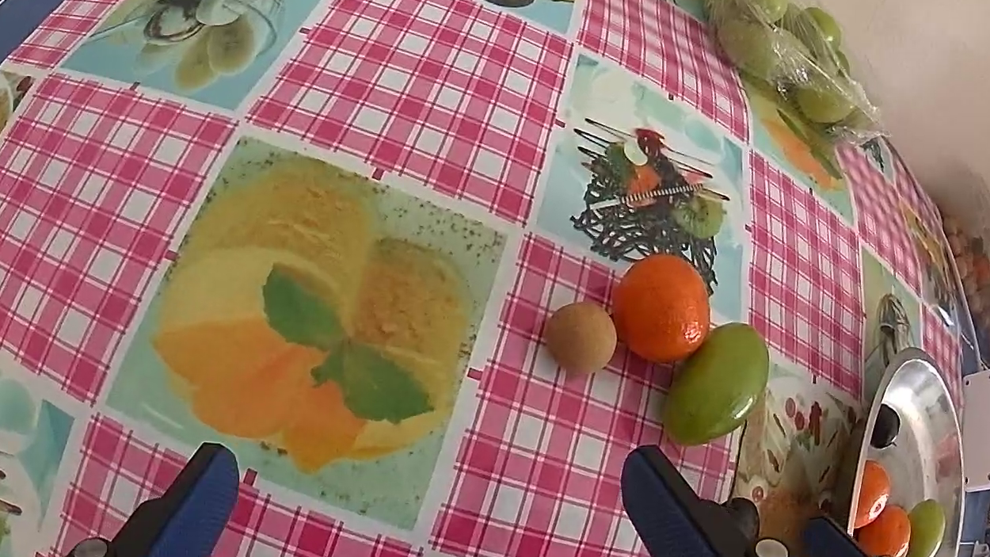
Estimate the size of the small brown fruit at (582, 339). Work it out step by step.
Actual size ≈ 2.5 cm
Edge pixels: (565, 305), (597, 369)
Size in pixels = √((597 - 565)² + (369 - 305)²) = 72 px
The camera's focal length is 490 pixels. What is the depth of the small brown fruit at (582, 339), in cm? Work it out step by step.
Depth = focal length × actual size / size in pixels = 490 × 2.5 / 72 = 17.0 cm
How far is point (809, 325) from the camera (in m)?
0.209
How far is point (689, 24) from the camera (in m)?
0.271
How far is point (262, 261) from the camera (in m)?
0.164
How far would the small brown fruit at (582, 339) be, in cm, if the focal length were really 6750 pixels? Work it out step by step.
Depth = focal length × actual size / size in pixels = 6750 × 2.5 / 72 = 234.4 cm
